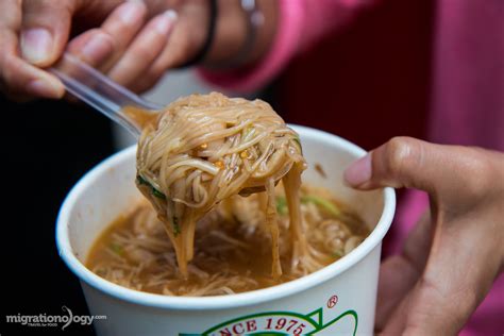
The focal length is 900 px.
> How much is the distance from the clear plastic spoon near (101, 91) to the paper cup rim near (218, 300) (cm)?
11.0 centimeters
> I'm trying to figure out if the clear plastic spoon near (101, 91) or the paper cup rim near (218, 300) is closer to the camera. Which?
the paper cup rim
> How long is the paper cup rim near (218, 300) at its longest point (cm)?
9.5 centimeters
